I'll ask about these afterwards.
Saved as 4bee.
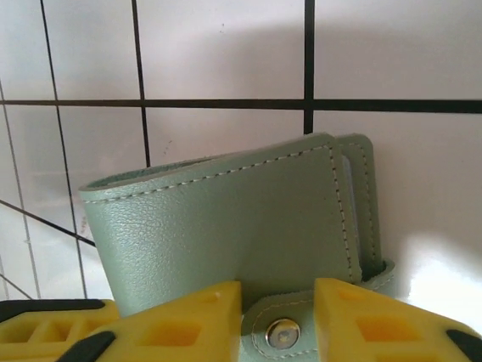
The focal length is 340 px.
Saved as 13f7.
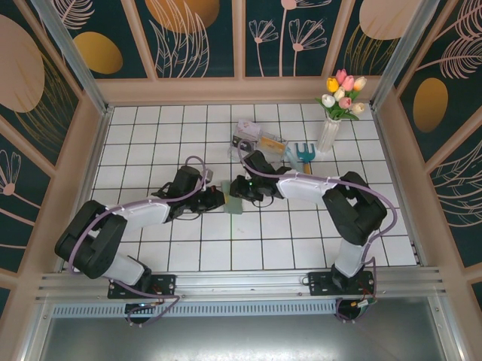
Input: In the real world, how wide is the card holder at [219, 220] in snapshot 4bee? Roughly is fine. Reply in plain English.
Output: Something like 4 centimeters.
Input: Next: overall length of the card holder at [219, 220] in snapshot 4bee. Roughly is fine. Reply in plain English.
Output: around 8 centimeters
